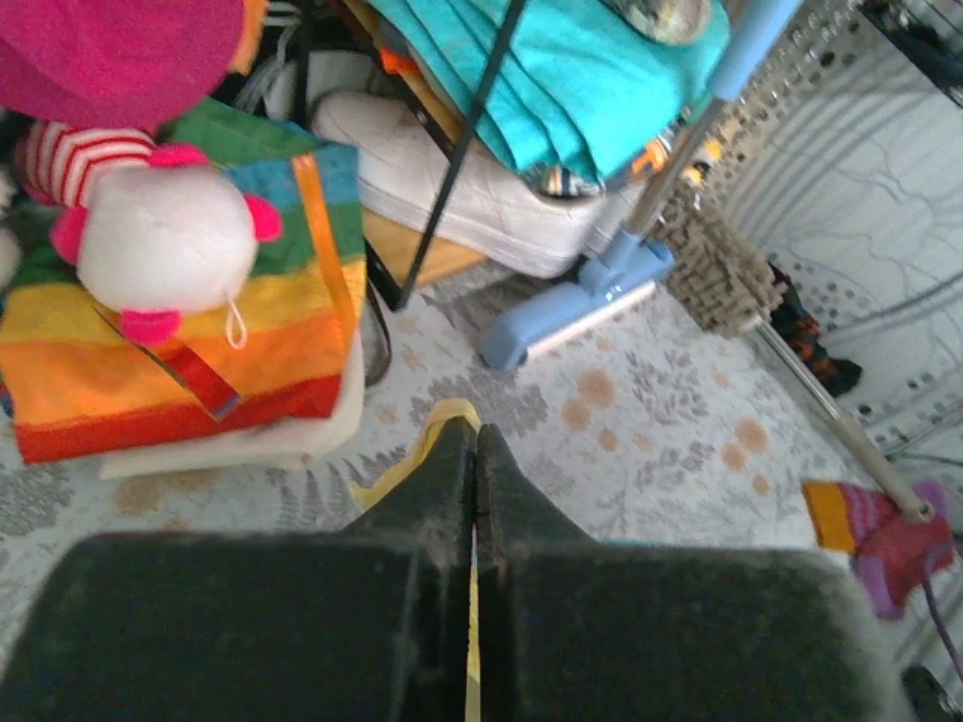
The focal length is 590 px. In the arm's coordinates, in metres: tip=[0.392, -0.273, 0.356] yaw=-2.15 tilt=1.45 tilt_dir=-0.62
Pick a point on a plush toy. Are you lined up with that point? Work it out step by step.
Plush toy: at (158, 248)
Going straight down, the gripper lands at: (324, 613)
Error right in the image ≈ -0.153 m
Error up in the image ≈ 0.201 m
Image right, in the arm's axes = (cos(yaw), sin(yaw)) = (cos(-2.15), sin(-2.15)) = (-0.547, -0.837)
Image up, in the arm's axes = (-sin(yaw), cos(yaw)) = (0.837, -0.547)
Move = error right × image right + error up × image up = -0.153 × (-0.547, -0.837) + 0.201 × (0.837, -0.547) = (0.252, 0.018) m
Target = tip + move = (0.392, -0.273) + (0.252, 0.018) = (0.644, -0.255) m
Distance to move = √(0.252² + 0.018²) = 0.253 m
Lined up (within 0.02 m)? 0.253 ≥ 0.02, so no
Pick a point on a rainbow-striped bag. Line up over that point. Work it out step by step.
Rainbow-striped bag: at (166, 354)
Going straight down, the gripper lands at: (324, 613)
Error right in the image ≈ -0.141 m
Error up in the image ≈ 0.156 m
Image right, in the arm's axes = (cos(yaw), sin(yaw)) = (cos(-2.15), sin(-2.15)) = (-0.547, -0.837)
Image up, in the arm's axes = (-sin(yaw), cos(yaw)) = (0.837, -0.547)
Move = error right × image right + error up × image up = -0.141 × (-0.547, -0.837) + 0.156 × (0.837, -0.547) = (0.208, 0.033) m
Target = tip + move = (0.392, -0.273) + (0.208, 0.033) = (0.600, -0.240) m
Distance to move = √(0.208² + 0.033²) = 0.211 m
Lined up before moving (within 0.02 m)? 0.211 ≥ 0.02, so no
